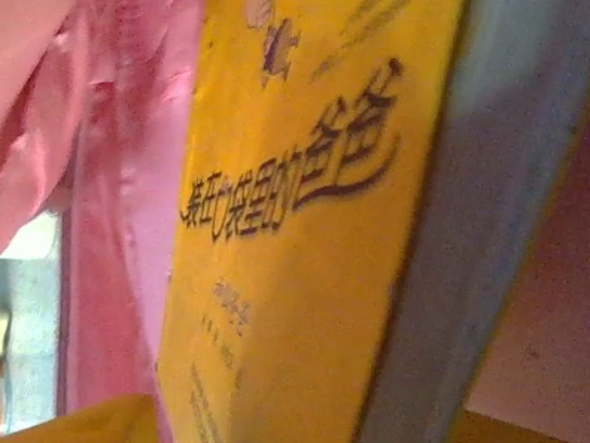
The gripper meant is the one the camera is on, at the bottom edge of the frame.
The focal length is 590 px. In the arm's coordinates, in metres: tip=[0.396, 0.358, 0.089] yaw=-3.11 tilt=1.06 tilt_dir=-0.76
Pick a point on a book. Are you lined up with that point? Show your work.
Book: at (301, 142)
Going straight down, the gripper lands at: (267, 424)
Gap right in the image ~ 0.015 m
Gap up in the image ~ 0.043 m
Image right, in the arm's axes = (cos(yaw), sin(yaw)) = (cos(-3.11), sin(-3.11)) = (-1.000, -0.032)
Image up, in the arm's axes = (-sin(yaw), cos(yaw)) = (0.032, -1.000)
Move = gap right * image right + gap up * image up = 0.015 * (-1.000, -0.032) + 0.043 * (0.032, -1.000) = (-0.014, -0.043) m
New position = tip + move = (0.396, 0.358) + (-0.014, -0.043) = (0.382, 0.315) m
Length of the move = sqrt((-0.014)**2 + (-0.043)**2) = 0.045 m
Lined up (within 0.02 m)? 0.045 >= 0.02, so no
